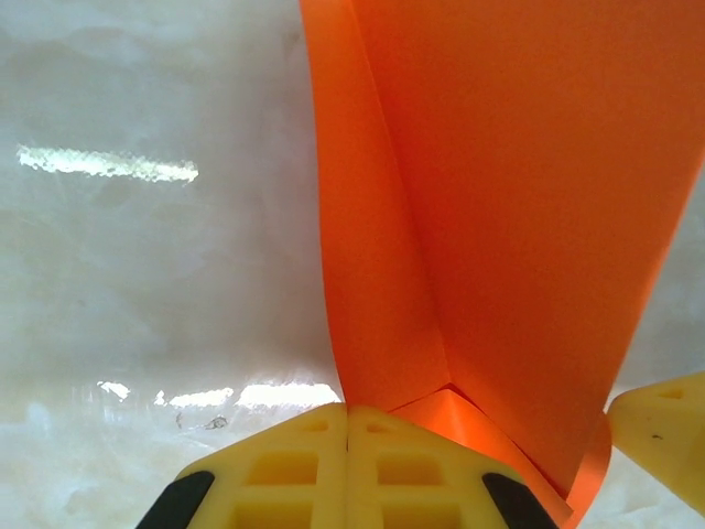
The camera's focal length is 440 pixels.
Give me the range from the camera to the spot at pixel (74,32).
92 millimetres

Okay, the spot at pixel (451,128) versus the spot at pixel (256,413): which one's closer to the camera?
the spot at pixel (451,128)

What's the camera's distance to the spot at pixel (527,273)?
75 millimetres

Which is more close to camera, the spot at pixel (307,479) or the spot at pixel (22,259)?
the spot at pixel (307,479)

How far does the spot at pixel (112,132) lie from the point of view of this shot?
98 millimetres

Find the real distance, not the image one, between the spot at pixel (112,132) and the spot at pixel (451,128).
75 millimetres

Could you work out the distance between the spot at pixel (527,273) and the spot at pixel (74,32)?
105 millimetres

